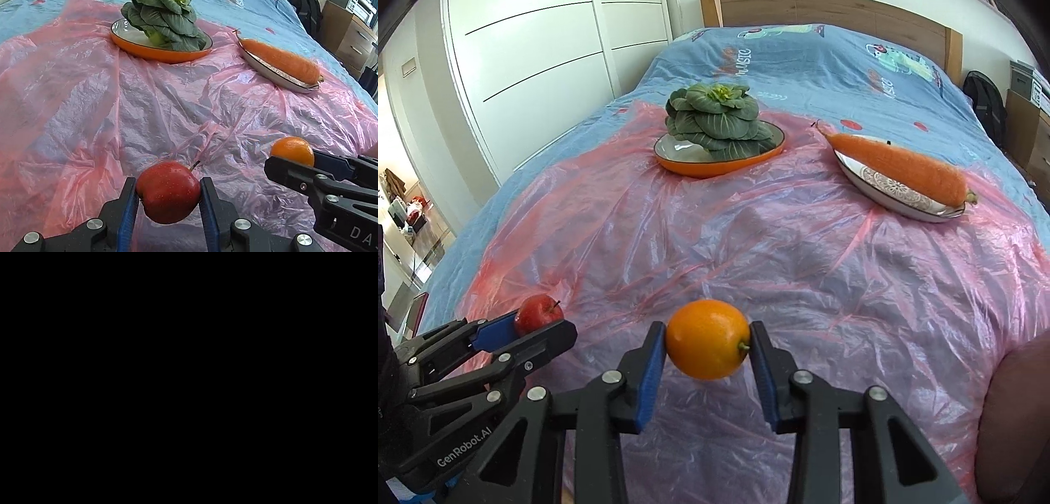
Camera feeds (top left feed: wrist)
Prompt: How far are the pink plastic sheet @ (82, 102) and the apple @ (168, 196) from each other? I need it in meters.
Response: 0.135 m

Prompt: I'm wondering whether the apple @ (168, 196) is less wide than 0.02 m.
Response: no

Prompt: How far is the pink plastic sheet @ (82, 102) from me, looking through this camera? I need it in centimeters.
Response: 19.0 cm

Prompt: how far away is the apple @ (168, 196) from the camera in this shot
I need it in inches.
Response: 3.8 in

